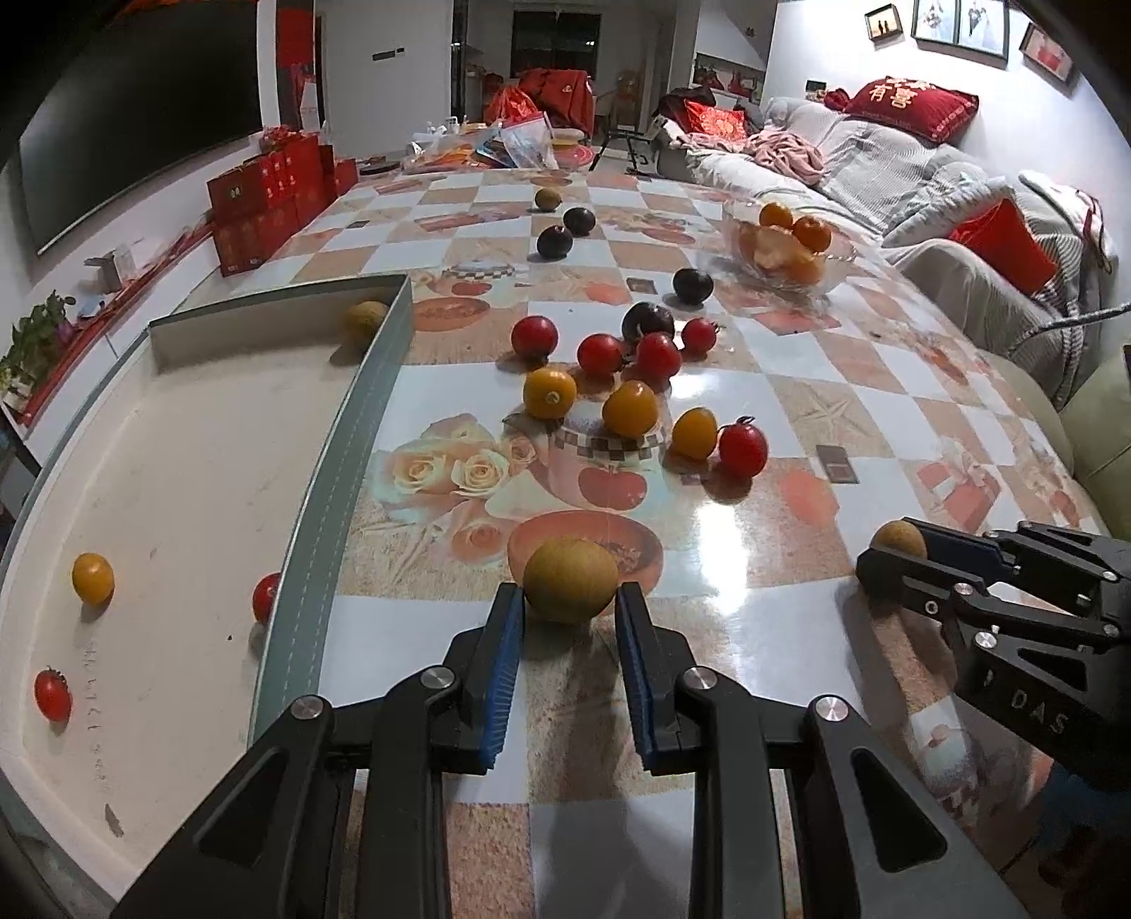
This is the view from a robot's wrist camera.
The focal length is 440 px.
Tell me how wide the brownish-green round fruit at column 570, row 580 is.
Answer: That'd be about 2.5cm.
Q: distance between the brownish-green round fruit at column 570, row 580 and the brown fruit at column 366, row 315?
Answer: It comes to 16.6cm.
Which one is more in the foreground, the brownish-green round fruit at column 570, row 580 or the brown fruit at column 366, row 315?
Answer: The brownish-green round fruit is closer to the camera.
